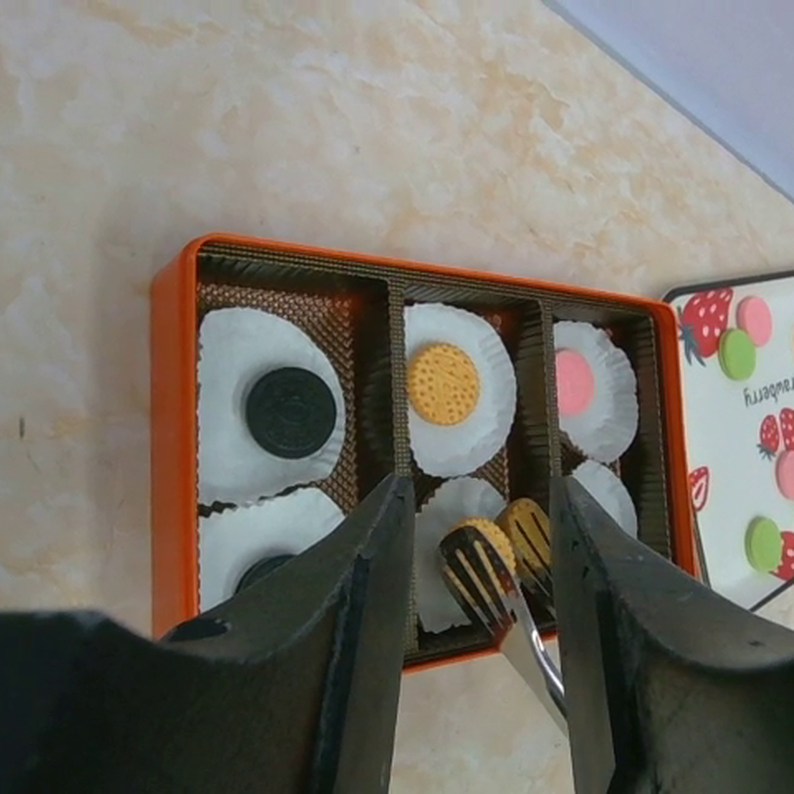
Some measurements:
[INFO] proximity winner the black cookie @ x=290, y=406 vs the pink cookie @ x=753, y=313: The black cookie
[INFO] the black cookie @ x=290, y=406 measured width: 4.5cm
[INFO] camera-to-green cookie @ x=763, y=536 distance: 60.8cm
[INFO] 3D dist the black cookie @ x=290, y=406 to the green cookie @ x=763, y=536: 43.5cm
